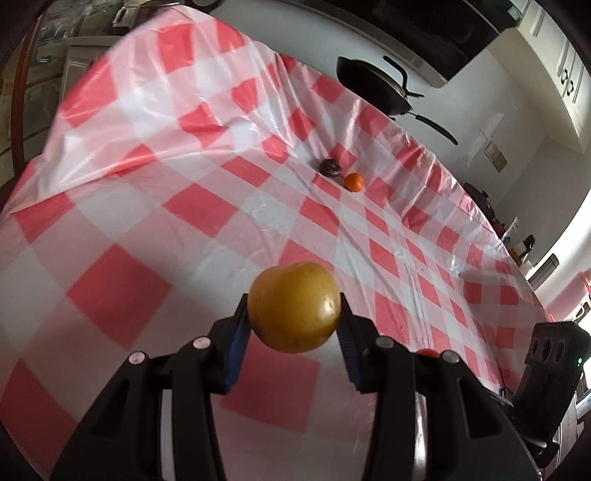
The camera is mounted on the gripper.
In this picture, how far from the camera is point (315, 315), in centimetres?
8.6
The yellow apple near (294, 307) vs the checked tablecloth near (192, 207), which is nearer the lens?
yellow apple
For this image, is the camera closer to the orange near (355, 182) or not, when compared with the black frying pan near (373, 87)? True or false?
True
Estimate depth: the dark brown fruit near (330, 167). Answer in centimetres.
40.7
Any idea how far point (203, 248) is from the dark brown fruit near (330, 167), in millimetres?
316
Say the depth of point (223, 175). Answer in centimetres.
24.2
